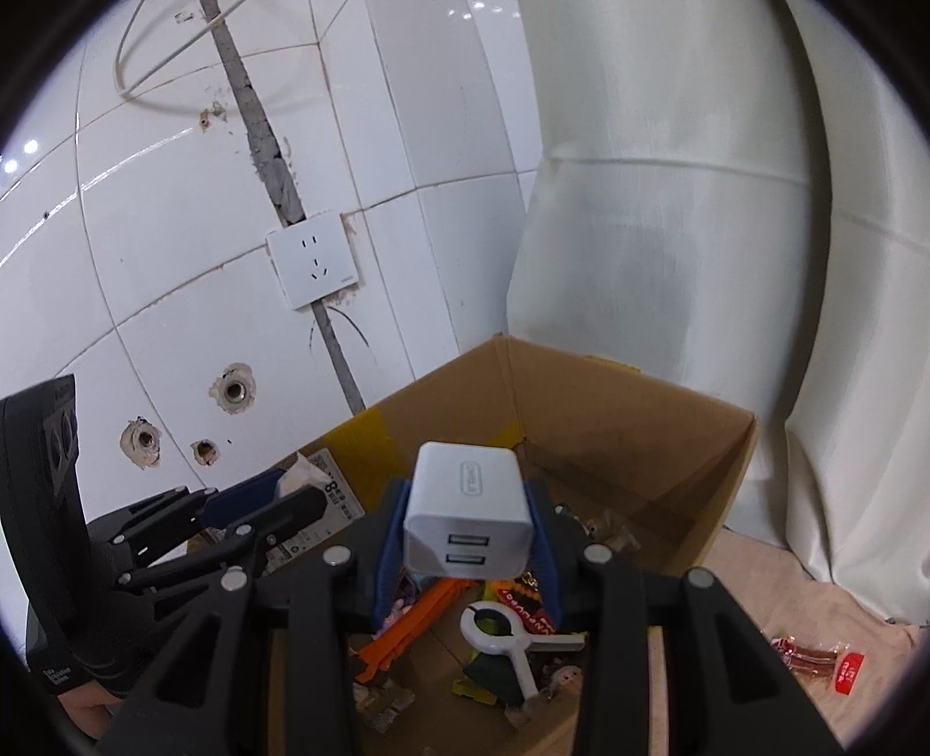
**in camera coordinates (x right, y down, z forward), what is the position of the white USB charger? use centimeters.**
0.0, 3.6, 9.7

